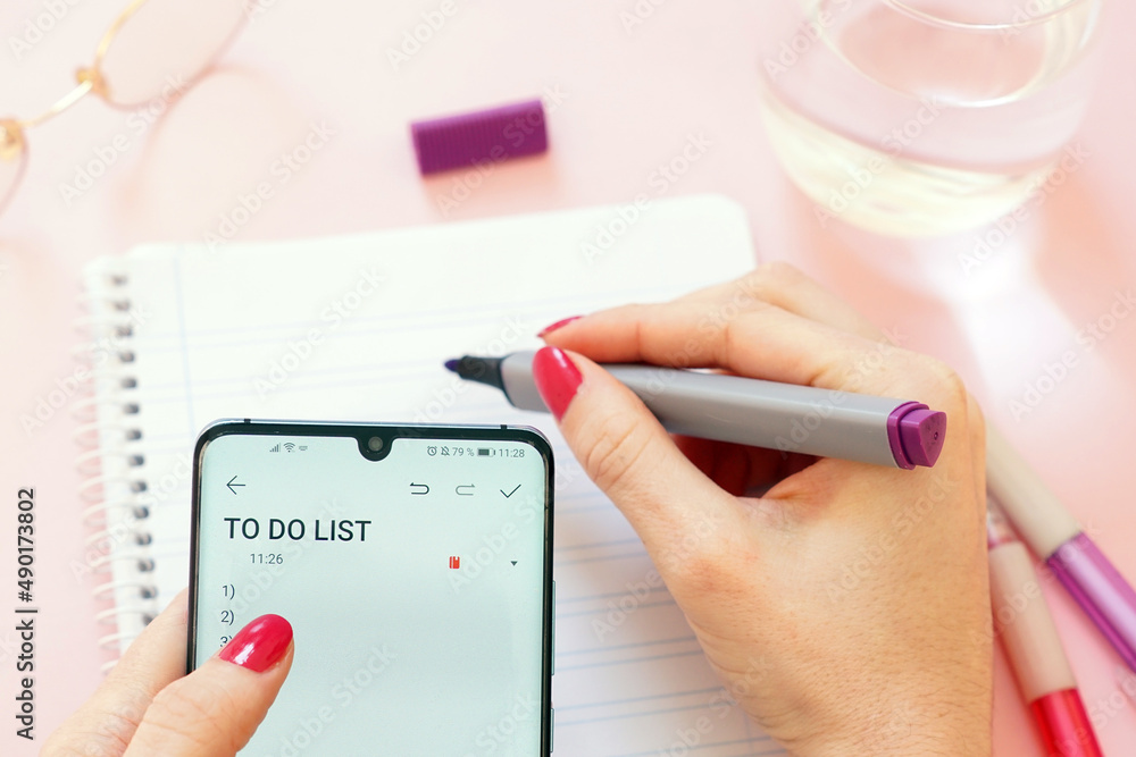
> How wide do my fingers need to spread to hold the purple marker cap at pixel x=479, y=136 in m?
0.014
> How wide do my fingers need to spread to hold the gray marker pen at pixel x=752, y=410 in m?
0.014
> Before I go further, how long is the purple marker cap at pixel x=479, y=136 in m?
0.037
